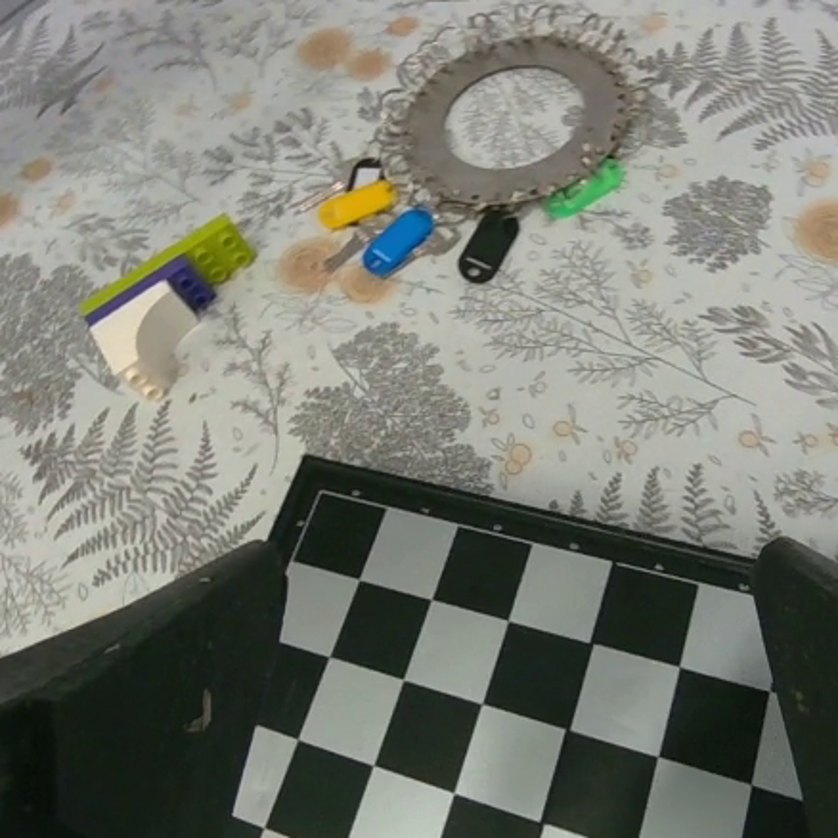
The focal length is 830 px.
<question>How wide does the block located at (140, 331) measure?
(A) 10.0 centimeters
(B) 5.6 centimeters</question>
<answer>(B) 5.6 centimeters</answer>
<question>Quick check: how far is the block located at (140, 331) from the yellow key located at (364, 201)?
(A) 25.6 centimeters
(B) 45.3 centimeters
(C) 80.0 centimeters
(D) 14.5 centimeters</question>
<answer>(D) 14.5 centimeters</answer>
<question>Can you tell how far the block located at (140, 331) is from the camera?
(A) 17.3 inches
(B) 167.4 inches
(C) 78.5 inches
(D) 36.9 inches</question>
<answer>(A) 17.3 inches</answer>
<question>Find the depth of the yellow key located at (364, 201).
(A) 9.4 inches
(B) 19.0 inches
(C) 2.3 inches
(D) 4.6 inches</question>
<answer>(B) 19.0 inches</answer>
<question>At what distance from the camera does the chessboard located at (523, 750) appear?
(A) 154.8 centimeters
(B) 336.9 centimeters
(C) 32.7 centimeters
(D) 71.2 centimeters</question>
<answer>(C) 32.7 centimeters</answer>
